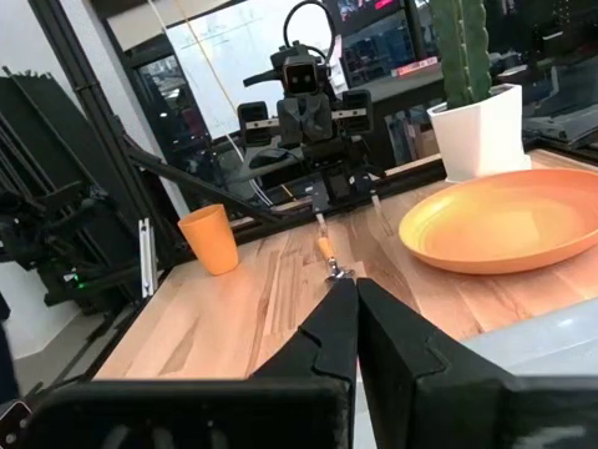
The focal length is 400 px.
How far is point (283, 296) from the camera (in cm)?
54.0
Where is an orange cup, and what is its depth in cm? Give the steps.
Position in the image: (206, 230)
Edges: (197, 210), (228, 271)
Span in pixels = sqrt((228 - 197)**2 + (271 - 210)**2) = 68 px
True span ~ 11.7 cm
Depth = focal length * true span / span in pixels = 400 * 11.7 / 68 = 68.8 cm
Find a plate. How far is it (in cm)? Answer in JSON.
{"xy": [510, 222], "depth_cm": 51.2}
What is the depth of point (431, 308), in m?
0.409
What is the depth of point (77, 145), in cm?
294.8
